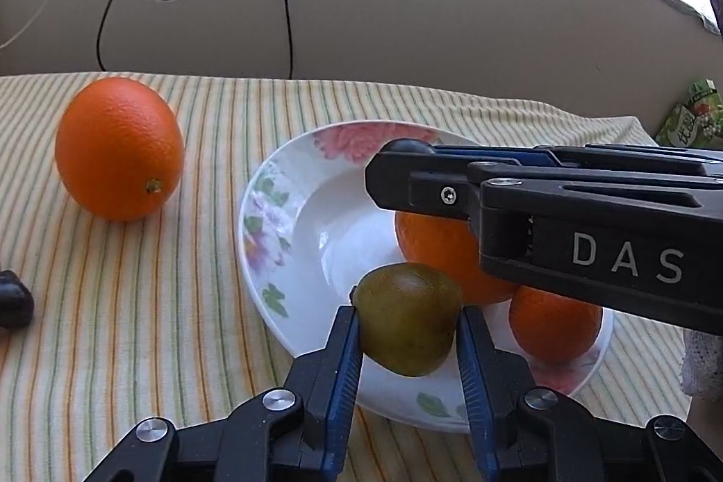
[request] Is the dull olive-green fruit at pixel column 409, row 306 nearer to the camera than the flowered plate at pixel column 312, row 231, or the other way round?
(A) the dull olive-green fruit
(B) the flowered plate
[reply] A
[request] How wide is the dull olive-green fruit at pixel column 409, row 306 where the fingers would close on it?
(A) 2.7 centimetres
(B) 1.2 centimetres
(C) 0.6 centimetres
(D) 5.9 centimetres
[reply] A
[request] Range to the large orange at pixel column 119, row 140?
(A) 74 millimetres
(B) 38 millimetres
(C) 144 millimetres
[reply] C
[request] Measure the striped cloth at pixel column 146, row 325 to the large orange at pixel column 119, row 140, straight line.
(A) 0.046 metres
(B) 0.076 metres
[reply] B
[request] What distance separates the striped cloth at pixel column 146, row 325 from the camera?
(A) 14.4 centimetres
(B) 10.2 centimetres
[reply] A
